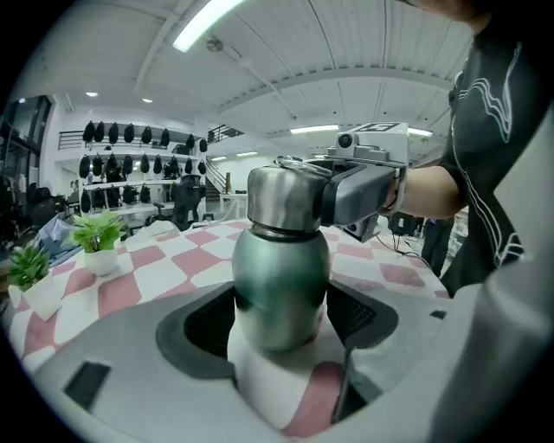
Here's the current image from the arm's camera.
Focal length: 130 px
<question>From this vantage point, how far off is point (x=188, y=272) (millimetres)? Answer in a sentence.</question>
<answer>Measured from the camera, point (x=188, y=272) is 170 millimetres away.</answer>
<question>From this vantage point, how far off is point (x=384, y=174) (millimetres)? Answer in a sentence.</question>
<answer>Measured from the camera, point (x=384, y=174) is 85 millimetres away.</answer>
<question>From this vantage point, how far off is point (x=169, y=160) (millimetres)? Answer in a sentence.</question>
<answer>Measured from the camera, point (x=169, y=160) is 1702 millimetres away.</answer>
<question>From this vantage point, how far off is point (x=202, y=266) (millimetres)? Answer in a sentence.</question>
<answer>Measured from the camera, point (x=202, y=266) is 188 millimetres away.</answer>
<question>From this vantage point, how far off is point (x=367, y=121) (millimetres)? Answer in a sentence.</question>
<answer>Measured from the camera, point (x=367, y=121) is 2487 millimetres away.</answer>
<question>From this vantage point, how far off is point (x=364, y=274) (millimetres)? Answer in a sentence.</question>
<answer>Measured from the camera, point (x=364, y=274) is 187 millimetres away.</answer>
